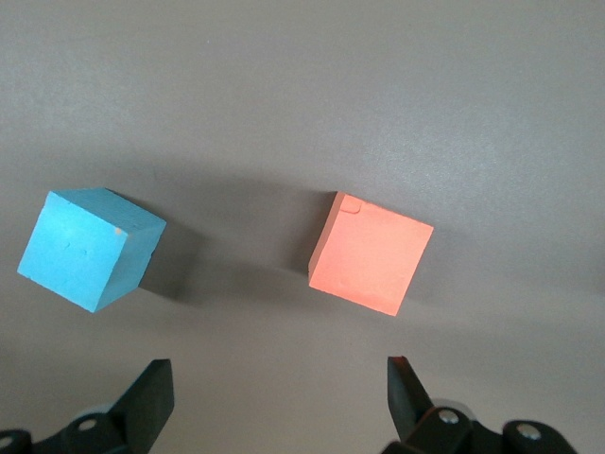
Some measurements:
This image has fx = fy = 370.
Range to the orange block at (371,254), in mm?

226 millimeters

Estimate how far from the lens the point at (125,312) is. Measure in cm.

30.3 centimeters

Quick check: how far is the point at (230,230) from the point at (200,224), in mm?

24 millimeters

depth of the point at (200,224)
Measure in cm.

28.9 centimeters

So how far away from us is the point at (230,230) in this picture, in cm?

28.8 centimeters

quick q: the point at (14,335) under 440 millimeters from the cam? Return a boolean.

True

